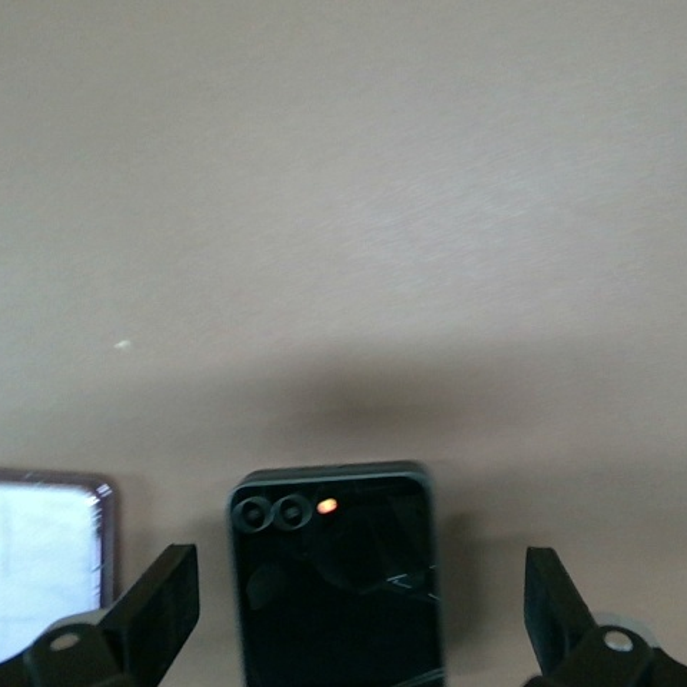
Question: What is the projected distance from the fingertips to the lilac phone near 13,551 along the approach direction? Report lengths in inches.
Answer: about 1.0 in

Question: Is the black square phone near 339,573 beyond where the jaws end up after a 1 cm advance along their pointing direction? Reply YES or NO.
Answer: YES

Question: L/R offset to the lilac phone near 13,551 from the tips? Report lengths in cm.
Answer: 12.4 cm to the left

